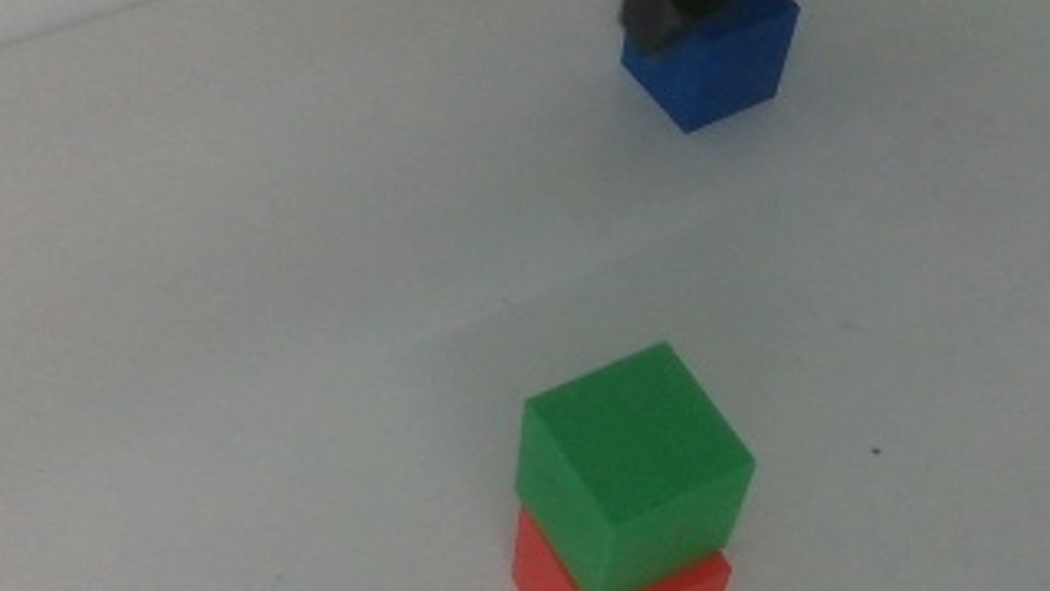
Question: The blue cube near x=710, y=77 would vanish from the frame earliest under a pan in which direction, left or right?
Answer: left

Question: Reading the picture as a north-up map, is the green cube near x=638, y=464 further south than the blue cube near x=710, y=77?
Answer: yes

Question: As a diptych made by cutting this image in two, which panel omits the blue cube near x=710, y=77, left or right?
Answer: left

